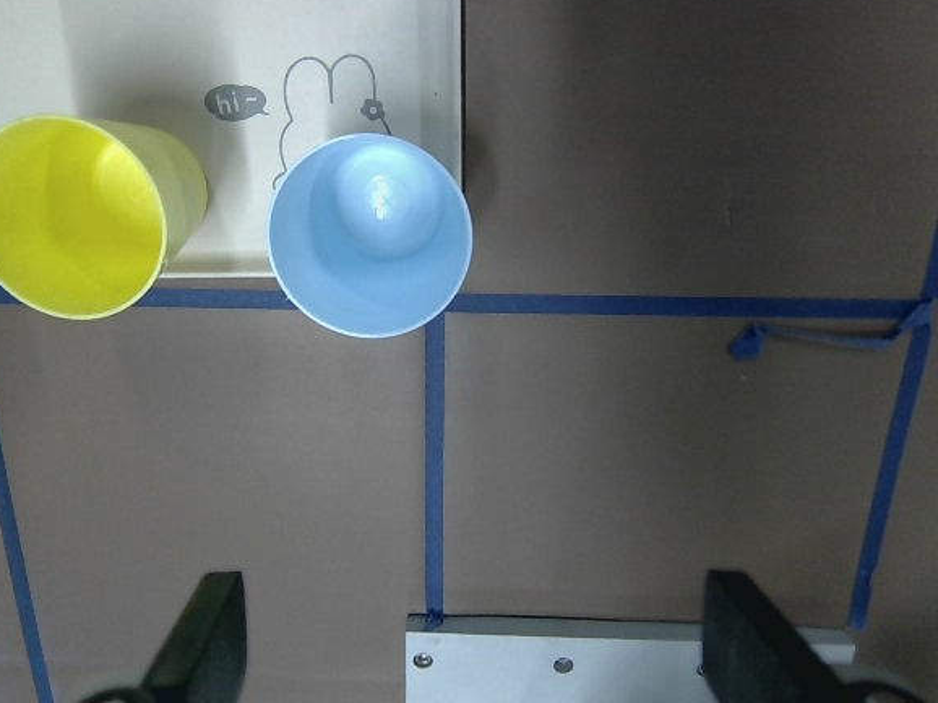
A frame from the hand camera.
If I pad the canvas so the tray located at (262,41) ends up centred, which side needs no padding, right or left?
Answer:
right
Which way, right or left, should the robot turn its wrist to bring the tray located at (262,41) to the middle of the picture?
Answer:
left
